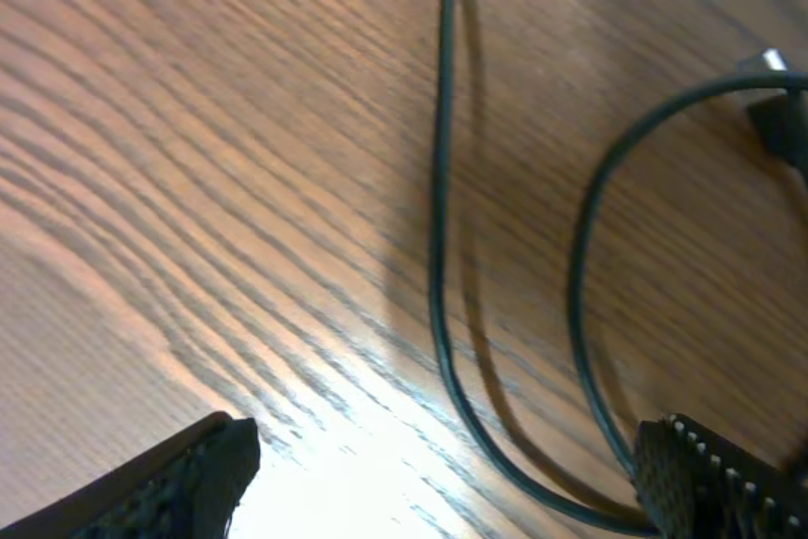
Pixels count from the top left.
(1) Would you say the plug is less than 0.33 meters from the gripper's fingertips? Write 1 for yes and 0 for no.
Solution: 1
